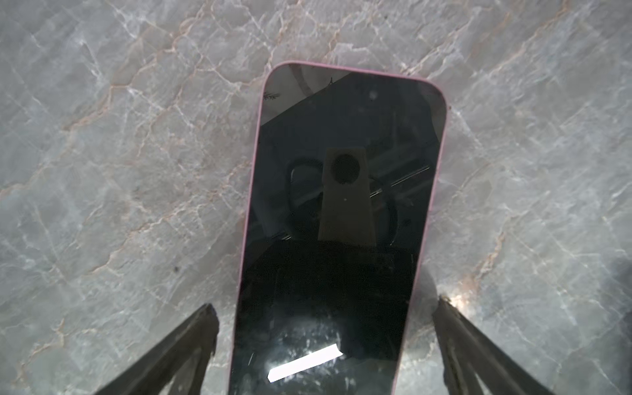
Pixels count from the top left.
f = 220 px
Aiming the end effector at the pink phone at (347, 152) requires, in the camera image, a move up.
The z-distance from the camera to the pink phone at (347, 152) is 9 cm.
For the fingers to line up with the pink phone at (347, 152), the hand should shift 1 cm right.
